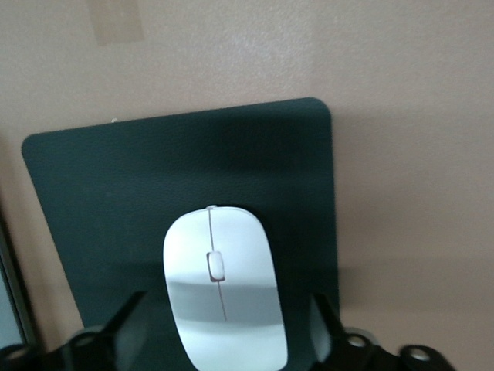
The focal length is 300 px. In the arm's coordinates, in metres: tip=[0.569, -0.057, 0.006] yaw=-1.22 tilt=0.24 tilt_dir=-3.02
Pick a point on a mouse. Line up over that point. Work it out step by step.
Mouse: pixel (220, 276)
Where the gripper would land: (230, 302)
Error right in the picture ≈ -0.005 m
Error up in the picture ≈ 0.016 m
Picture right, in the arm's axes = (cos(yaw), sin(yaw)) = (cos(-1.22), sin(-1.22)) = (0.344, -0.939)
Picture up, in the arm's axes = (-sin(yaw), cos(yaw)) = (0.939, 0.344)
Move = error right × picture right + error up × picture up = -0.005 × (0.344, -0.939) + 0.016 × (0.939, 0.344) = (0.013, 0.010) m
Target = tip + move = (0.569, -0.057) + (0.013, 0.010) = (0.582, -0.047) m
Length of the move = √(0.013² + 0.010²) = 0.016 m
Lined up before moving (within 0.02 m)? 0.016 < 0.02, so yes
